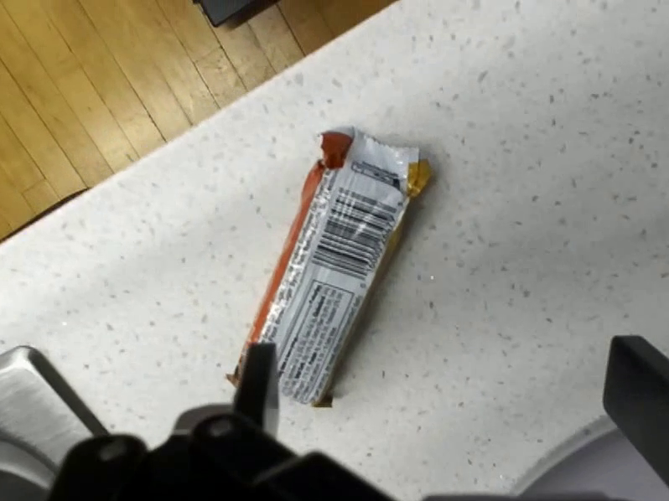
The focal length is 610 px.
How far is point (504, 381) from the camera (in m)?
0.28
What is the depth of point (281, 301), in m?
0.25
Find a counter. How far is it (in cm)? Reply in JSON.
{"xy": [516, 276], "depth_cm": 26.6}
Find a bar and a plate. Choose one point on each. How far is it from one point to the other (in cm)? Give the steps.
Bar: at (334, 276), depth ~ 24.2 cm
Plate: at (598, 473), depth ~ 29.0 cm
Gap in the image plane ~ 15.6 cm
Depth gap = 29.0 - 24.2 = 4.8 cm
Distance = sqrt(gap in the image plane**2 + depth gap**2) = sqrt(15.6**2 + 4.8**2) = 16.3 cm
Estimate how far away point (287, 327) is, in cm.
24.9
